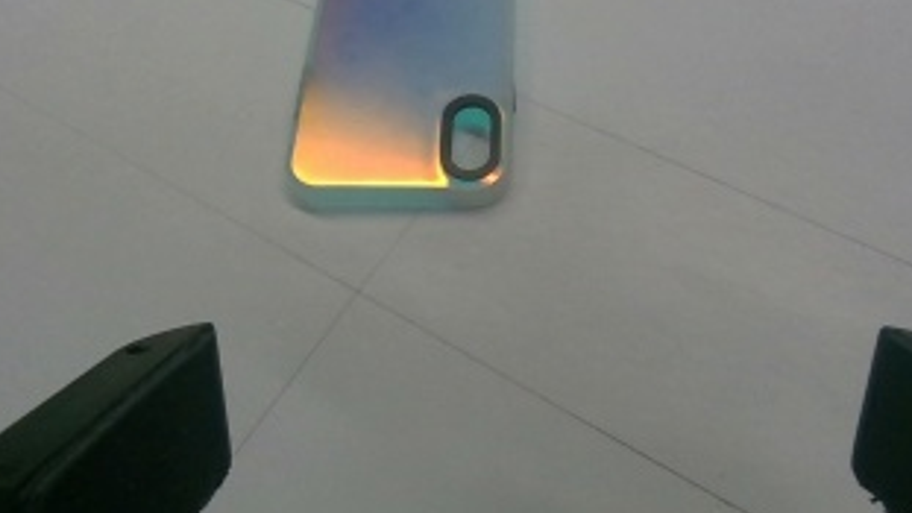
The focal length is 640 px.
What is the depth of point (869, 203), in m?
0.202
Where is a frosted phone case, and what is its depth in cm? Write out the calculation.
Location: (400, 142)
Edges: (303, 86), (511, 86)
Size in the image = 511 - 303 = 208 px
Physical size ~ 7.6 cm
Distance from the camera = focal length * physical size / size in the image = 640 * 7.6 / 208 = 23.4 cm
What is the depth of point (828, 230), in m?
0.199
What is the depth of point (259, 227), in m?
0.212
